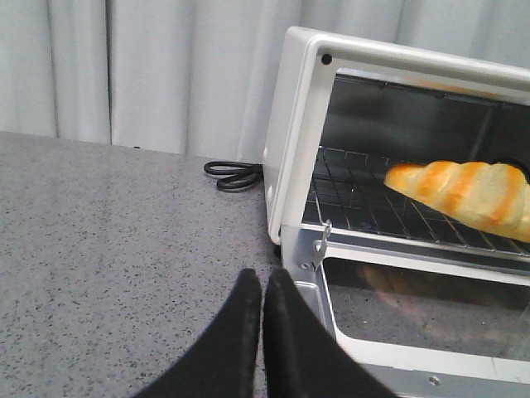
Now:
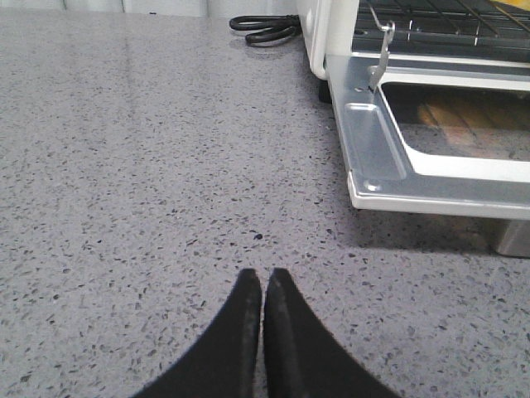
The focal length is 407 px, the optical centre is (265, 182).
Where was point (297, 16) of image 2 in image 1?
[262, 165]
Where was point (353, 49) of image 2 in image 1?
[303, 221]
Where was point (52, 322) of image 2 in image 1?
out of view
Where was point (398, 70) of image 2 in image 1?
[338, 245]
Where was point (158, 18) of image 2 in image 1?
[141, 153]
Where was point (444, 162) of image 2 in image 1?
[363, 349]
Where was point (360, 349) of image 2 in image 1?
out of view
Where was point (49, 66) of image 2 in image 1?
[39, 204]
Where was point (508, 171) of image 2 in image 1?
[410, 361]
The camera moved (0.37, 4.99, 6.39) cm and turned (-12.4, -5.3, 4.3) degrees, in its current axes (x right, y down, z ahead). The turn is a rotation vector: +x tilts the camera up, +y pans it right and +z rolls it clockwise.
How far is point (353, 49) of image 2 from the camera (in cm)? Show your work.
Same point in image 1: (303, 221)
Lens distortion: small
Corrected for the turn = (303, 221) rotated by (12.4, 5.3, -4.3) degrees = (341, 128)
Parallax in y = 128 − 49 = 79 px
Pixels from centre = 128 − 182 = -54 px
Depth = (focal length × move down − pixels from centre × move ahead) ÷ parallax = (407 × 4.99 − (-54) × 6.39) ÷ 79 = (2030.93 − (-345.06)) ÷ 79 = 2375.99 ÷ 79 = 30.1 cm
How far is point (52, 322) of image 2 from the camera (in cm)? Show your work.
Same point in image 1: out of view, so can't triangulate
Depth ≈ 15.8 cm
